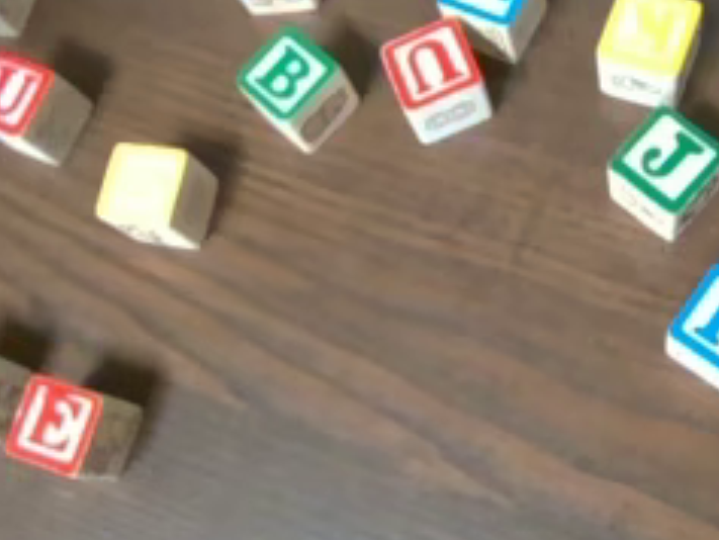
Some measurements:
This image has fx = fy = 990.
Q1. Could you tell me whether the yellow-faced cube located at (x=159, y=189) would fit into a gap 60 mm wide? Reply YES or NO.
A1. YES.

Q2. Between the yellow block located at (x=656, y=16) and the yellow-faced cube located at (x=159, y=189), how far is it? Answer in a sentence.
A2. Measured in 3D, the distance from the yellow-faced cube located at (x=159, y=189) to the yellow block located at (x=656, y=16) is 190 mm.

